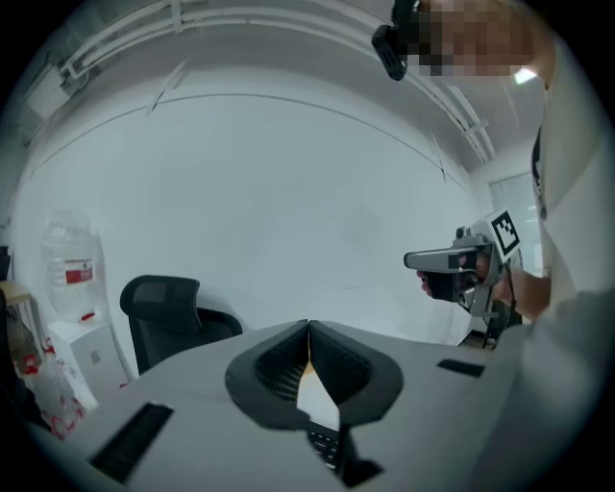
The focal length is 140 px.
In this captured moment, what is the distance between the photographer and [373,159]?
0.774 meters

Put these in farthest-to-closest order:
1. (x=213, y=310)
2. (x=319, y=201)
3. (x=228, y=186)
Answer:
(x=319, y=201) > (x=228, y=186) > (x=213, y=310)

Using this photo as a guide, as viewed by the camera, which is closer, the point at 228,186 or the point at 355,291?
the point at 228,186

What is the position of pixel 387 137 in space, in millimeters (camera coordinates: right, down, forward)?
(592, -807, 838)

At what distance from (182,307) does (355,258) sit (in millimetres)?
723

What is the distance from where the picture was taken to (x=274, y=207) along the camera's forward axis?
1.986ft

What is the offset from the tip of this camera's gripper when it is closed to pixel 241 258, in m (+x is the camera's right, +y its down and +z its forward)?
(-0.274, -0.009, 0.449)

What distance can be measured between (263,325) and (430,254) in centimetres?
62.8

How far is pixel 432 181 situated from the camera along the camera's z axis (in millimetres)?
979

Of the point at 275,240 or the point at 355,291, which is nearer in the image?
the point at 275,240

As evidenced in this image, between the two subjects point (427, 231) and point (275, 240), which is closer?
point (275, 240)

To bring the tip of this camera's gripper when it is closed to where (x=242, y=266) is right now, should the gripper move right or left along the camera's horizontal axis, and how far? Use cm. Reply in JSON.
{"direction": "left", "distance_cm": 27.1}

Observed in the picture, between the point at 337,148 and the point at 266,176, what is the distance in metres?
0.436

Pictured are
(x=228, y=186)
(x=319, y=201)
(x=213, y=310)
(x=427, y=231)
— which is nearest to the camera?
(x=213, y=310)

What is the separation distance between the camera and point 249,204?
57.6 cm

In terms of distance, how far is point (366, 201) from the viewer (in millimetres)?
740

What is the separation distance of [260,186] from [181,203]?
0.358 m

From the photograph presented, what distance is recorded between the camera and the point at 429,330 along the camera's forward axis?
903 mm

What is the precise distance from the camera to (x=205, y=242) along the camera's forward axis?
518 mm

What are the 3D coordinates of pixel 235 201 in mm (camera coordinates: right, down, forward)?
(-300, -194, 559)

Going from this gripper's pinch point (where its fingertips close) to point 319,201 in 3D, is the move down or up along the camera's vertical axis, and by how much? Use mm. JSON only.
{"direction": "up", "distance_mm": 271}

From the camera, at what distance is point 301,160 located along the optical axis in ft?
2.129

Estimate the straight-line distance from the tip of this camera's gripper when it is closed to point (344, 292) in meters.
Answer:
0.622

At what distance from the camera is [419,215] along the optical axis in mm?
875

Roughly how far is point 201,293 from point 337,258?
0.621 meters

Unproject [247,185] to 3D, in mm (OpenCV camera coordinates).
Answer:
(-259, -266, 575)

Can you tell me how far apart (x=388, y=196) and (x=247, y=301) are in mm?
947
